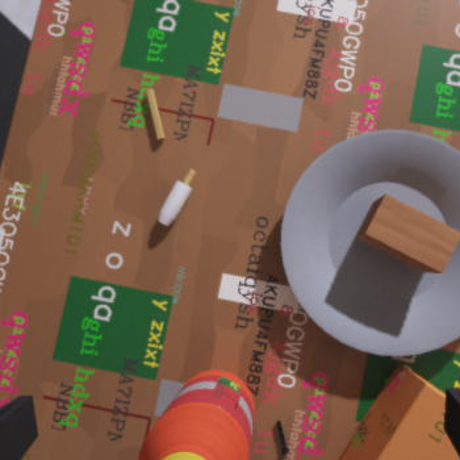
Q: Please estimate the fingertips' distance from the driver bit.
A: 9.1 inches
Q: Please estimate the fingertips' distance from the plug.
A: 7.6 inches
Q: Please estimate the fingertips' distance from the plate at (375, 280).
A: 7.5 inches
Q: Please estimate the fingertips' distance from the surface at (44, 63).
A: 11.5 inches
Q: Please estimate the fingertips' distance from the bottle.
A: 4.1 inches
